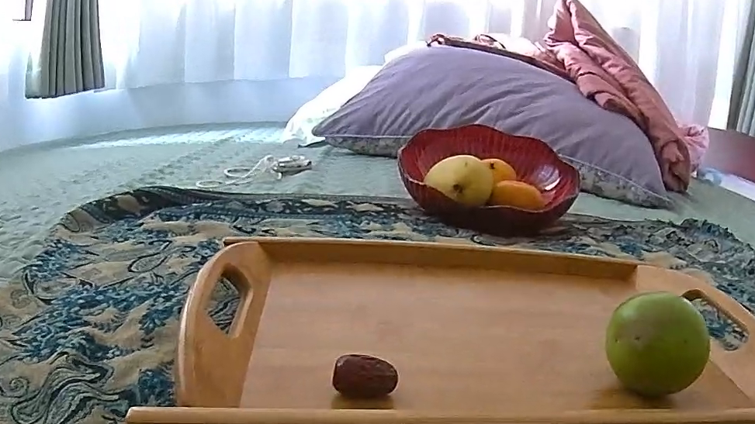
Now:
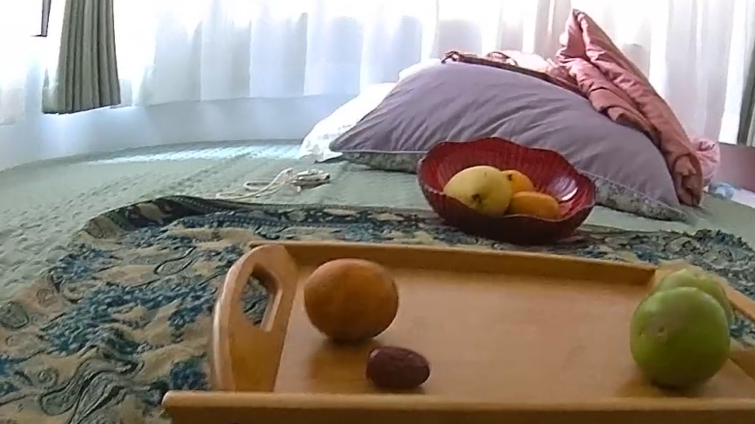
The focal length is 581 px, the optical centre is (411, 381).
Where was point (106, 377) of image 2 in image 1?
[74, 388]
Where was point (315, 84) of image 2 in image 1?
[300, 66]
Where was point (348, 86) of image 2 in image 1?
[333, 68]
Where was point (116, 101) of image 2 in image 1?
[100, 84]
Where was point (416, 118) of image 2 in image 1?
[400, 103]
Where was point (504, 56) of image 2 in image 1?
[491, 40]
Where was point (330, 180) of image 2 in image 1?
[312, 166]
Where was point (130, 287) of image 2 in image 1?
[103, 286]
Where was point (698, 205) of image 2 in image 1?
[686, 191]
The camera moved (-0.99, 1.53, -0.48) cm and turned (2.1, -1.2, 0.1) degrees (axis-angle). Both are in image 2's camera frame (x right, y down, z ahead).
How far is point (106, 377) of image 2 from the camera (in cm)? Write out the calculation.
In image 1: (74, 388)
Lens distortion: too large to triangulate
Depth by eye ≈ 26.3 cm
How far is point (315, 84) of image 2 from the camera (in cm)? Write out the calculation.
In image 1: (300, 66)
Lens distortion: too large to triangulate
Depth by eye ≈ 155.3 cm
